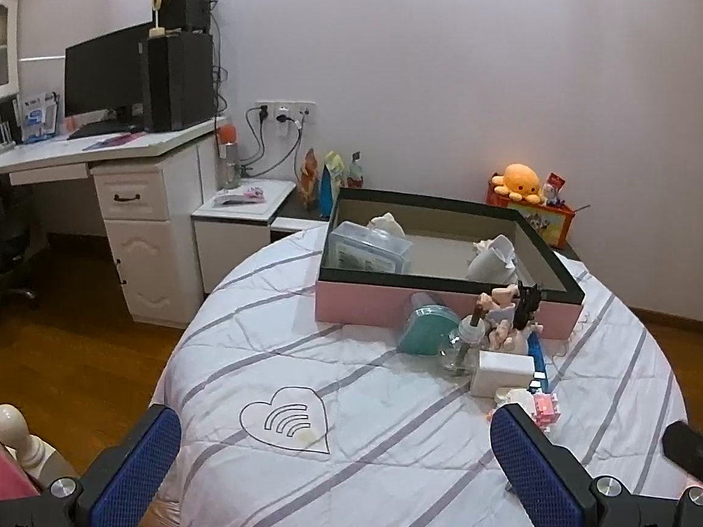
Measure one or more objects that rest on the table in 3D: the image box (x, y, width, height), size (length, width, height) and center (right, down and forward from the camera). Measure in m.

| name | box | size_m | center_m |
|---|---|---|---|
| white small box | [470, 351, 65, 47] | [0.050, 0.020, 0.035] | [0.127, 0.094, 0.289] |

